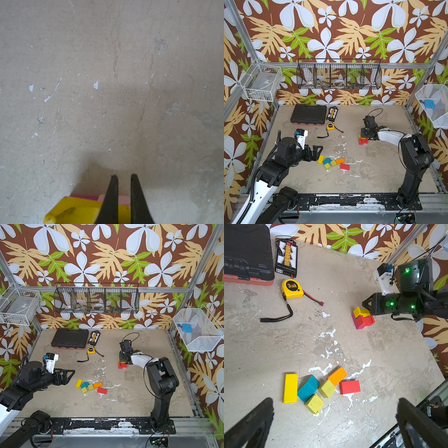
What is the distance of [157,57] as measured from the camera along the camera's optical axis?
13.9 centimetres

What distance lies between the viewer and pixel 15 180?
0.134 metres

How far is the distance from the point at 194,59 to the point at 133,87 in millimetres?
76

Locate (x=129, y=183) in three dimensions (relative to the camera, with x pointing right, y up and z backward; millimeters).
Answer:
(18, -66, -123)

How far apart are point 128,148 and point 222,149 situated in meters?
0.096

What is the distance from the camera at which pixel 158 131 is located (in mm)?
128

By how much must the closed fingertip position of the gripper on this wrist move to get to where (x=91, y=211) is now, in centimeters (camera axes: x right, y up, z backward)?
(-2.2, -1.9, -0.2)

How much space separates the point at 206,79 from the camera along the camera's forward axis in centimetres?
13.1

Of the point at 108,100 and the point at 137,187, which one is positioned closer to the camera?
the point at 137,187

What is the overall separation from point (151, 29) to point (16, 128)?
182mm

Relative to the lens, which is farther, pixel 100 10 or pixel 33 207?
pixel 100 10

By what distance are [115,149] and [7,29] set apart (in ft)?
0.596

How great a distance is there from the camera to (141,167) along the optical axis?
12.5cm

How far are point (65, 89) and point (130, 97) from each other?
71mm

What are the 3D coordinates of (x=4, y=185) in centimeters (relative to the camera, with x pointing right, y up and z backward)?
(-10.6, -6.9, -13.5)

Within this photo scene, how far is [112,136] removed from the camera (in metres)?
0.132

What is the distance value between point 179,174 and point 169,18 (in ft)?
0.541

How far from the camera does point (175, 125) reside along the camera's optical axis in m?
0.127

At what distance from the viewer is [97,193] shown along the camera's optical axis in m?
0.126

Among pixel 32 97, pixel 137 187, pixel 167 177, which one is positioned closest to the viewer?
pixel 137 187

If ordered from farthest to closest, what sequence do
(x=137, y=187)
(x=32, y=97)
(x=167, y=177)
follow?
(x=32, y=97), (x=167, y=177), (x=137, y=187)

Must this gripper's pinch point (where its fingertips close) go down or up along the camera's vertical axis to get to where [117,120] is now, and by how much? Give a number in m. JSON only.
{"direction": "up", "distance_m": 0.042}

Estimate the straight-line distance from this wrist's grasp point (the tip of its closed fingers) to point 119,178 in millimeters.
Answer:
33

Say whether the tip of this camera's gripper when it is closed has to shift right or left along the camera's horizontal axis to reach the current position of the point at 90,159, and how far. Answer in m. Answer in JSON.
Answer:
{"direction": "left", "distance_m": 0.029}

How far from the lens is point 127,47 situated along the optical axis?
0.144 m

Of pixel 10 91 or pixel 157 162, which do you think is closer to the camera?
pixel 157 162

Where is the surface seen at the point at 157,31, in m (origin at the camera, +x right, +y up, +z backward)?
(0.053, 0.088, -0.143)
